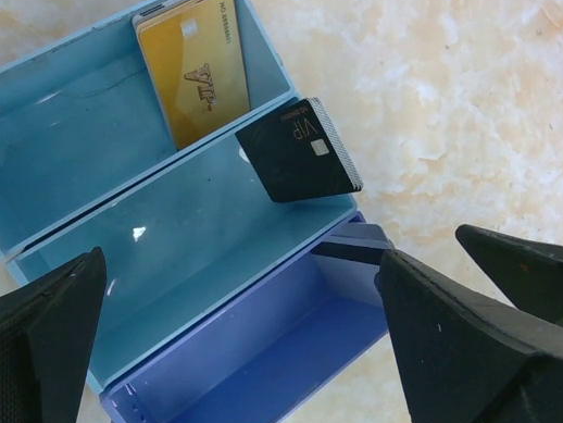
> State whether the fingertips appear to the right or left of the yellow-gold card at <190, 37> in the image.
right
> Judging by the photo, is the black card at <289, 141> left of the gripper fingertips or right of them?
right
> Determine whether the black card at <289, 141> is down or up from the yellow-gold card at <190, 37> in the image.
down
